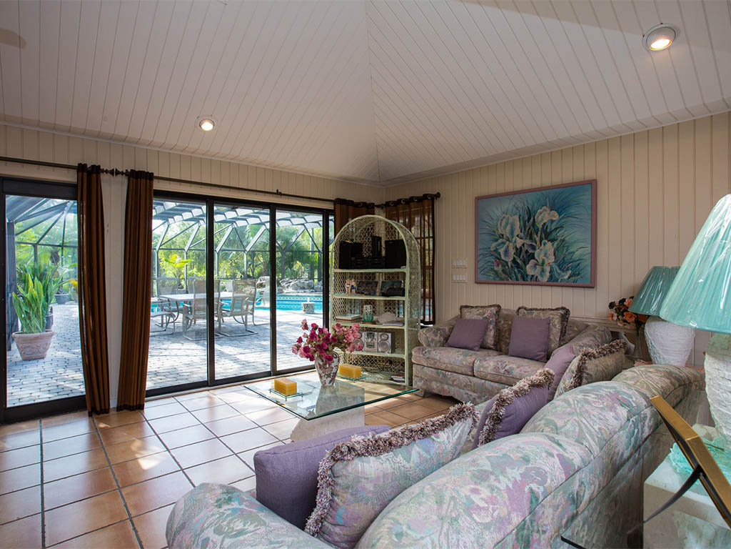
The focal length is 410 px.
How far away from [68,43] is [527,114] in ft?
12.1

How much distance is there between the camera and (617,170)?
3830 mm

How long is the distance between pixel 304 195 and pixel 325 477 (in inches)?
177

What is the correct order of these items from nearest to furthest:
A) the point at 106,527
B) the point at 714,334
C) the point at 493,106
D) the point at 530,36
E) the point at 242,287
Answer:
the point at 714,334
the point at 106,527
the point at 530,36
the point at 493,106
the point at 242,287

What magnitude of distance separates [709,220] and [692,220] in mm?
2908

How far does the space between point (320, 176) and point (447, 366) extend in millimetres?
2894

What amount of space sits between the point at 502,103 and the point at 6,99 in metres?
4.04

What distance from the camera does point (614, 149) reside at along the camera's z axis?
12.6 ft

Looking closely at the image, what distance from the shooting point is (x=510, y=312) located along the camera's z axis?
4.47 m

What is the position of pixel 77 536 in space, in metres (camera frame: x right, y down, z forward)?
(-1.47, 1.34, 2.12)

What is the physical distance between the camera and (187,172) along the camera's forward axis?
434cm

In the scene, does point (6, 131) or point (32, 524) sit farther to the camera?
point (6, 131)

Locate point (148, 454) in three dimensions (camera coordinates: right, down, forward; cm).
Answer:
(-157, 130, 301)

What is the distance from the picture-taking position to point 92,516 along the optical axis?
229 centimetres

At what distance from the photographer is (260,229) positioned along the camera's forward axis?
4965mm

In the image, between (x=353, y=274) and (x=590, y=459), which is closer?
(x=590, y=459)

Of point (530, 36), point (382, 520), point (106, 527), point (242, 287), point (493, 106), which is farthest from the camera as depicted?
point (242, 287)

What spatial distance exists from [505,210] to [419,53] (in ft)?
6.42

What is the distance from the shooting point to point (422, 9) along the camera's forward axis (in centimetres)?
304

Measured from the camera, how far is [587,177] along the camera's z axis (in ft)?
13.2

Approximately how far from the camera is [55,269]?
376cm

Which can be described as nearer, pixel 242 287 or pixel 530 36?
pixel 530 36

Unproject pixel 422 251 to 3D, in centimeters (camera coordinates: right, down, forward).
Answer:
(74, -30, 542)
